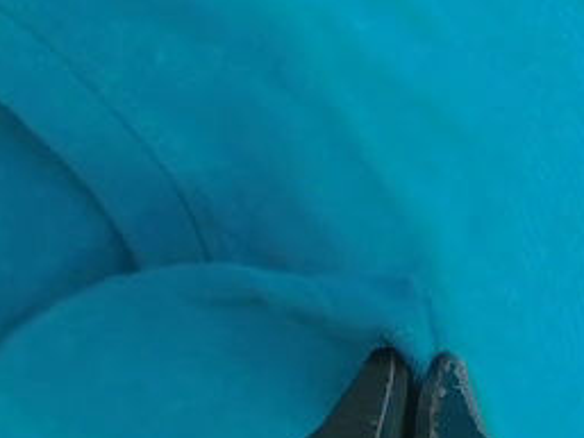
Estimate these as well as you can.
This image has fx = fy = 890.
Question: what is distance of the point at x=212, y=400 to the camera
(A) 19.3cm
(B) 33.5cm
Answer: (A)

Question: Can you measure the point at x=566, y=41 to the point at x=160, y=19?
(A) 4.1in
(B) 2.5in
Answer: (A)

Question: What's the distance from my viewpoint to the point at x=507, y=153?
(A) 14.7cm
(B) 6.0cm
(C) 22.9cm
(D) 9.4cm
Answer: (C)

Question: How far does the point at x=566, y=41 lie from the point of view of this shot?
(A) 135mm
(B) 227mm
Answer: (B)

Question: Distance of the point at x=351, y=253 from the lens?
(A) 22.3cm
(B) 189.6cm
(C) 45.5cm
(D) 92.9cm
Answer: (A)

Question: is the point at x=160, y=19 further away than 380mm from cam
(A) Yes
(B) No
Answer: (B)

